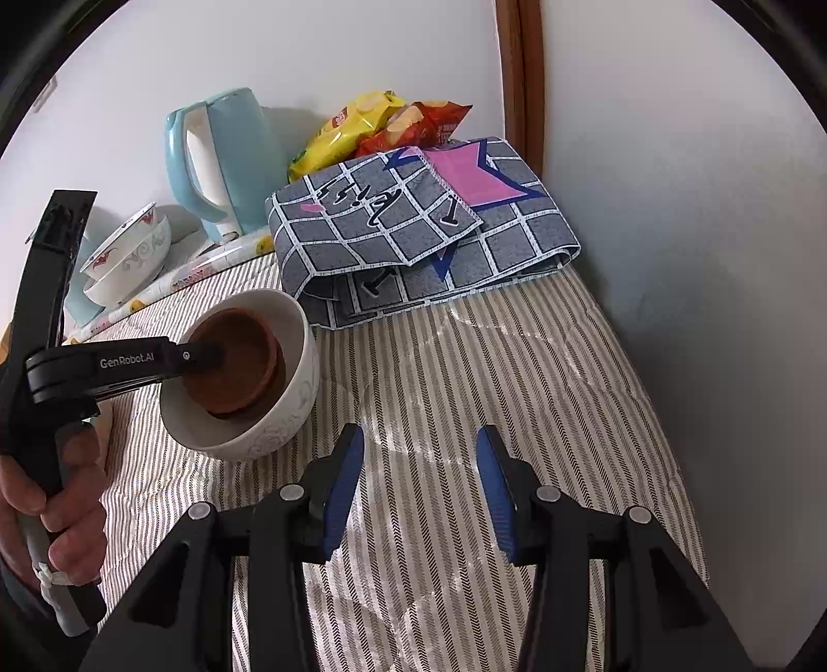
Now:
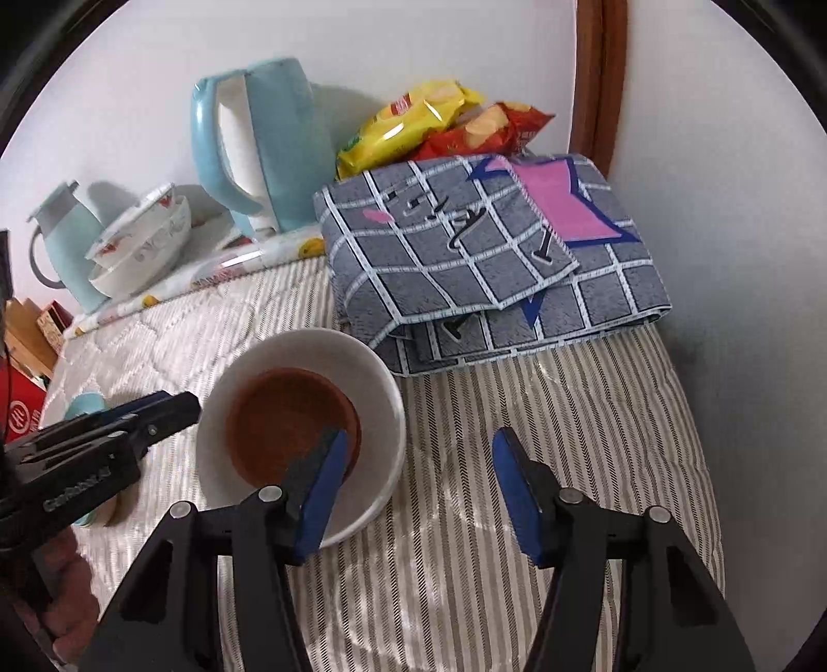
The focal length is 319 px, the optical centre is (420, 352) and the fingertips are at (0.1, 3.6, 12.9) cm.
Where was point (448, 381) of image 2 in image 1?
[368, 330]
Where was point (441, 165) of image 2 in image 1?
[364, 161]
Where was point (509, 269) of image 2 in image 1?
[419, 234]
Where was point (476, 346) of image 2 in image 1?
[392, 299]
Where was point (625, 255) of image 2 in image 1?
[529, 209]
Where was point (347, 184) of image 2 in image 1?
[290, 187]
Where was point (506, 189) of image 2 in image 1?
[417, 172]
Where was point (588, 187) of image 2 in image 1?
[495, 159]
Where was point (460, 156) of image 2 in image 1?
[381, 152]
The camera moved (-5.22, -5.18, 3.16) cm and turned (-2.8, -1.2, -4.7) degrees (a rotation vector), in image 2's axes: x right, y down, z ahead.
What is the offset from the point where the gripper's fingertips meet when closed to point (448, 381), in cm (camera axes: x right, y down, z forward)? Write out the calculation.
In image 1: (368, 330)
Lens distortion: small
Corrected for the turn = (368, 330) rotated by (2.8, 1.2, 4.7) degrees = (377, 310)
Parallax in x = 377 - 448 = -71 px
Pixels from centre = 377 - 420 = -43 px
Depth = (focal length * move right - pixels from centre * move ahead) / parallax = (319 * (-5.22) - (-43) * 3.16) / (-71) = (-1665.18 - (-135.88)) / (-71) = -1529.3 / (-71) = 21.5 cm
Right of the camera = (x - centre x) * depth / focal length = (448 - 420) * 21.5 / 319 = 1.9 cm
Down from the camera = (y - centre y) * depth / focal length = (381 - 352) * 21.5 / 319 = 2.0 cm
From the fingertips = (right, down, depth) - fingertips = (1.9, 2.0, 21.5) - (0.1, 3.6, 12.9) = (1.8, -1.6, 8.6) cm
Is that point where the fingertips would close? no
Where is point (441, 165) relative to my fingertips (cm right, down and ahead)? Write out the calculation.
In image 1: (364, 161)
Lens distortion: too large to triangulate
Depth ~ 23.3 cm
Right of the camera ~ 1.8 cm
Down from the camera ~ -15.6 cm
From the fingertips = (right, down, depth) - fingertips = (1.8, -15.6, 23.3) - (0.1, 3.6, 12.9) = (1.7, -19.2, 10.4) cm
Is that point where the fingertips would close? no
